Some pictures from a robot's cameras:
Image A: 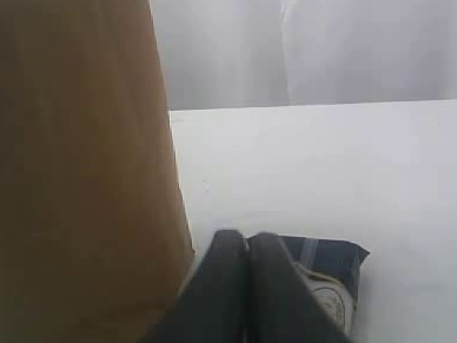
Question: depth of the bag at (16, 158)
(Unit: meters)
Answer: 0.275 meters.

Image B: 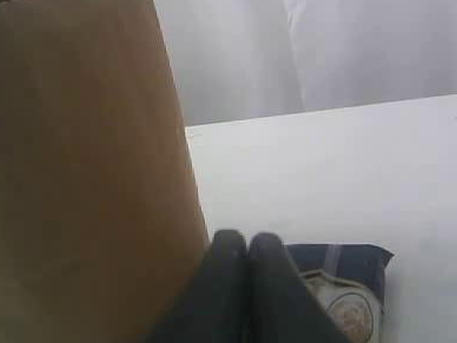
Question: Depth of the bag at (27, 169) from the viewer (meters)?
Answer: 0.276 meters.

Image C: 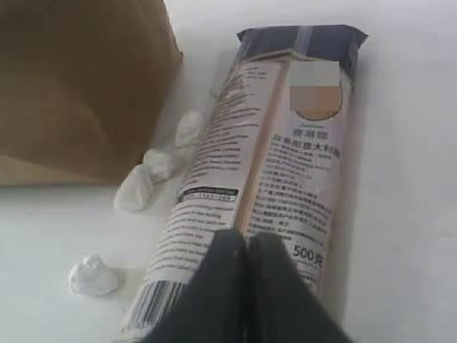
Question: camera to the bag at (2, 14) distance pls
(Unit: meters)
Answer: 0.263 meters.

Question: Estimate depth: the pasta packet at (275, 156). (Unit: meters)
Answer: 0.319 meters.

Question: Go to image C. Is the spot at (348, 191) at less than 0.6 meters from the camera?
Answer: Yes.

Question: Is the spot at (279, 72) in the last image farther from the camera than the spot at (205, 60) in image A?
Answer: No.

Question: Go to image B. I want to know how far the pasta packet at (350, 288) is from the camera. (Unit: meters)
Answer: 0.396 meters.

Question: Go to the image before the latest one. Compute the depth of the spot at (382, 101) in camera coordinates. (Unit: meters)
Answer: 0.804 meters.

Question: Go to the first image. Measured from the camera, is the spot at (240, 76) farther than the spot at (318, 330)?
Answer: Yes.

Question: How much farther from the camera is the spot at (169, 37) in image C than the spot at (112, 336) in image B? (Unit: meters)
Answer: 0.064 meters.

